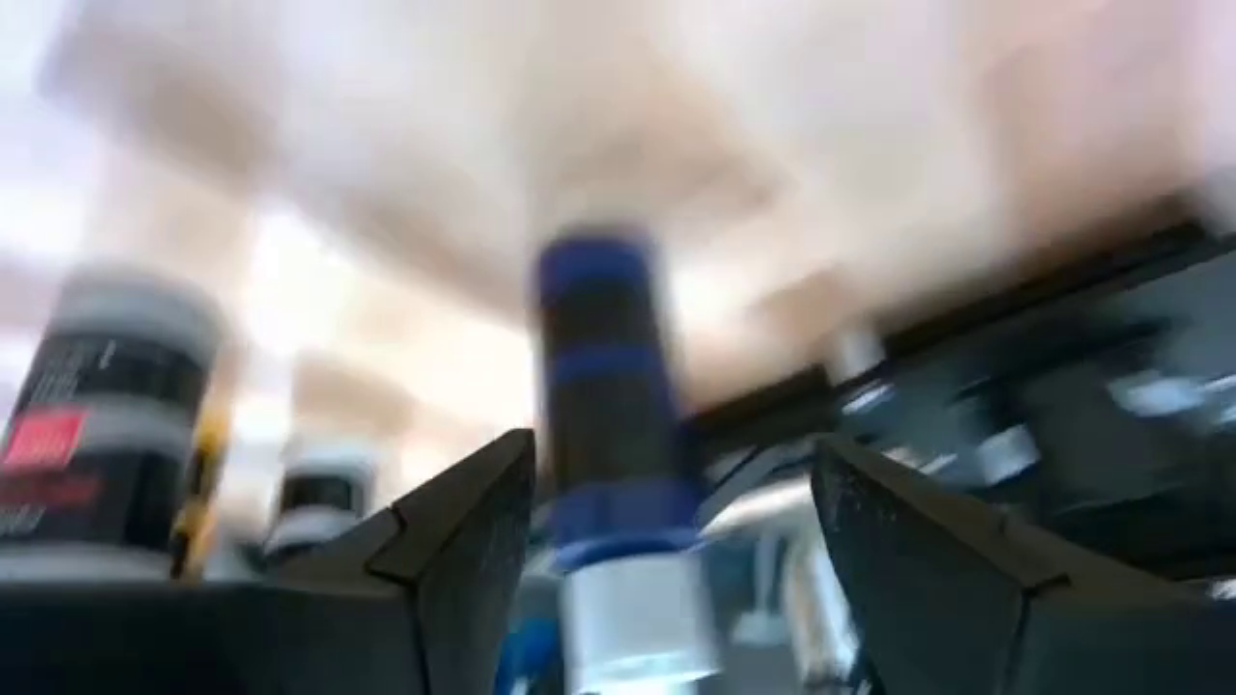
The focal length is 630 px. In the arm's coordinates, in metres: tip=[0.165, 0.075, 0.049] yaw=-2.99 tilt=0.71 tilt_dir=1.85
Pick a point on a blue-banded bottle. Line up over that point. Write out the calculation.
Blue-banded bottle: pixel (615, 466)
Where the gripper would land: (640, 176)
Error right in the picture ≈ -0.011 m
Error up in the picture ≈ -0.019 m
Picture right, in the arm's axes = (cos(yaw), sin(yaw)) = (cos(-2.99), sin(-2.99)) = (-0.989, -0.151)
Picture up, in the arm's axes = (-sin(yaw), cos(yaw)) = (0.151, -0.989)
Move = error right * picture right + error up * picture up = -0.011 * (-0.989, -0.151) + (-0.019) * (0.151, -0.989) = (0.008, 0.020) m
Target = tip + move = (0.165, 0.075) + (0.008, 0.020) = (0.173, 0.095) m
Distance to move = sqrt(0.008^2 + 0.020^2) = 0.022 m
Lined up before the move (within 0.02 m)? 0.022 >= 0.02, so no
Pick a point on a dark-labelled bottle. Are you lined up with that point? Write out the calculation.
Dark-labelled bottle: pixel (107, 416)
Where the gripper would land: (640, 176)
Error right in the picture ≈ -0.117 m
Error up in the picture ≈ -0.018 m
Picture right, in the arm's axes = (cos(yaw), sin(yaw)) = (cos(-2.99), sin(-2.99)) = (-0.989, -0.151)
Picture up, in the arm's axes = (-sin(yaw), cos(yaw)) = (0.151, -0.989)
Move = error right * picture right + error up * picture up = -0.117 * (-0.989, -0.151) + (-0.018) * (0.151, -0.989) = (0.113, 0.035) m
Target = tip + move = (0.165, 0.075) + (0.113, 0.035) = (0.278, 0.110) m
Distance to move = sqrt(0.113^2 + 0.035^2) = 0.118 m
Lined up (within 0.02 m)? 0.118 >= 0.02, so no
